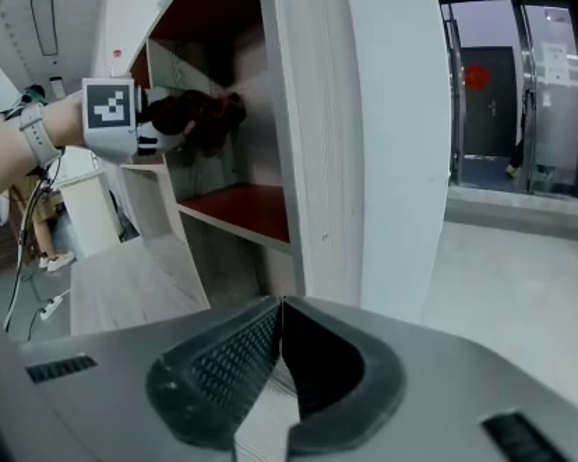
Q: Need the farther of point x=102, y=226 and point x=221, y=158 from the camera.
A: point x=102, y=226
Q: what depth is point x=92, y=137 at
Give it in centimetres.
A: 13.8 centimetres
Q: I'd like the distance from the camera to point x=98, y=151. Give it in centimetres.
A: 15.3 centimetres
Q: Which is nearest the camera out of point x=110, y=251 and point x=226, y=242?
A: point x=226, y=242
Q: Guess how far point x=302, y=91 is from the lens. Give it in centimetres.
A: 12.3 centimetres
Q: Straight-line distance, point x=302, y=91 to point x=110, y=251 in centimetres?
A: 101.0 centimetres
